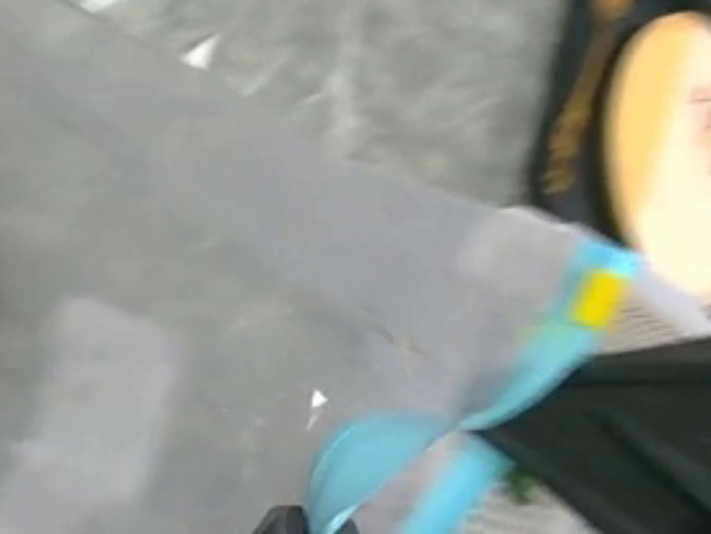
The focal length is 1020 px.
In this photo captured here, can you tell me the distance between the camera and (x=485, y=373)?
0.26m

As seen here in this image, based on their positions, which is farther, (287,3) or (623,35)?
(623,35)

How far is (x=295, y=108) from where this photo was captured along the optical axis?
1.724 feet

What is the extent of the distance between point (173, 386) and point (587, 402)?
0.687 feet

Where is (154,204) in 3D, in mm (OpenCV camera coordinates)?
(-82, -25, 427)

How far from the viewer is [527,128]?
0.65 m

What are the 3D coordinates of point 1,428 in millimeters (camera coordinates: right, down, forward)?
(-132, 60, 376)

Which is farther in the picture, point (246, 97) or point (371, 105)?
point (371, 105)

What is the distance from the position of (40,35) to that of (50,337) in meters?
0.13

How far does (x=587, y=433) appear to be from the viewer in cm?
25.1

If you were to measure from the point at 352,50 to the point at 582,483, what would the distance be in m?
0.35

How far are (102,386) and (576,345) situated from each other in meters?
0.21

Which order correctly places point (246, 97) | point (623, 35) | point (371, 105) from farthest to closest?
point (623, 35)
point (371, 105)
point (246, 97)

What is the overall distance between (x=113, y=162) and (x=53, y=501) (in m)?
0.14

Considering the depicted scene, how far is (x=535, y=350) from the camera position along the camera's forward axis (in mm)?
256

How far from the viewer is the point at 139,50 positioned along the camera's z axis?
46.6 cm

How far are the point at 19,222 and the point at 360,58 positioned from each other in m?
0.23

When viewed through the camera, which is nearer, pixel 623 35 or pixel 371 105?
pixel 371 105

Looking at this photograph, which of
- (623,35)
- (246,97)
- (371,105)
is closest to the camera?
(246,97)

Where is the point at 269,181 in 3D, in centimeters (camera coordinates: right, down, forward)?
(-3.9, -3.7, 47.0)

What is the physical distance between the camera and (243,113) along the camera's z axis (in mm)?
495

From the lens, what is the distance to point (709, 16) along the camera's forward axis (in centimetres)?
78.4

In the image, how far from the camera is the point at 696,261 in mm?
758
